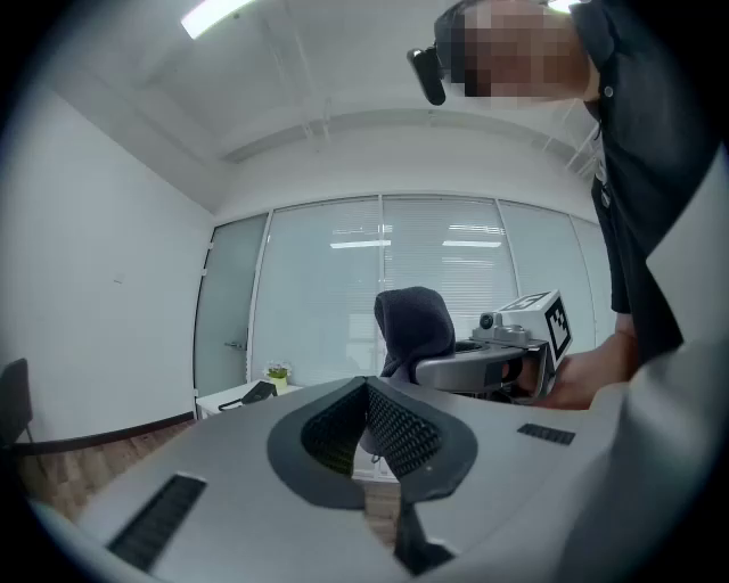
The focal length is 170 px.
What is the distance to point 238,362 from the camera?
128.0 cm

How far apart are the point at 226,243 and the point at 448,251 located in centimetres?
222.5

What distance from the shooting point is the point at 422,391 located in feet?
0.262

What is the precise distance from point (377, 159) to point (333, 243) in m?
1.000

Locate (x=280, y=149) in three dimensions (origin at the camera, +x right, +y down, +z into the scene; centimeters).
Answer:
(-111.6, -193.2, 177.2)

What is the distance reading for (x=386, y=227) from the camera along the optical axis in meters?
1.309

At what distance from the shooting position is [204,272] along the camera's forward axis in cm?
155.6

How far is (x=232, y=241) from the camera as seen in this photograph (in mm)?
1567

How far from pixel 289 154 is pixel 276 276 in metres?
1.628

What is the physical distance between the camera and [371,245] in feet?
4.248

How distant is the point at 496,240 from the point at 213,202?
120.49 inches

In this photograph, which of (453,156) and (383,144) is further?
(383,144)

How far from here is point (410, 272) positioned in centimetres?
120.5

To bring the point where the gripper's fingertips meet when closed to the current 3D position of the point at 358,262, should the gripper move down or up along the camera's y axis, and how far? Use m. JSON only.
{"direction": "up", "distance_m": 0.291}

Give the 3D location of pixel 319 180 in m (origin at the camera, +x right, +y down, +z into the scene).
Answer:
(-0.447, -1.133, 1.509)

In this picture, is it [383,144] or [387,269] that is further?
[383,144]

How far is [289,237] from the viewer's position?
1446 millimetres

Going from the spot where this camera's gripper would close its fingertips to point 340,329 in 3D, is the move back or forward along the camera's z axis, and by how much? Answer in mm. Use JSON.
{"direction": "forward", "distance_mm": 1103}

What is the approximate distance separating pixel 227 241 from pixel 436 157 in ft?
7.818

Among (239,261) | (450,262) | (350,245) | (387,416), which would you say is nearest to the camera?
(387,416)

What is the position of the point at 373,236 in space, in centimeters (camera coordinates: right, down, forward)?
(6.8, -45.2, 130.9)

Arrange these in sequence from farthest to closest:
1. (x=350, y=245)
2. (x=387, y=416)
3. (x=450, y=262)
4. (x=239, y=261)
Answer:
1. (x=239, y=261)
2. (x=350, y=245)
3. (x=450, y=262)
4. (x=387, y=416)

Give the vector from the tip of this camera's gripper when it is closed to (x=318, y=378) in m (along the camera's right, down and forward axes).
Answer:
(-0.345, 0.570, 1.059)

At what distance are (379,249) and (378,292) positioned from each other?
1.074 feet

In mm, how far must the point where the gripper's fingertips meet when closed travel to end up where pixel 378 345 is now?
1072

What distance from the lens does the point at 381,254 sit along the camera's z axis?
1264mm

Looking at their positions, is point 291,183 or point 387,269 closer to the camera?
point 387,269
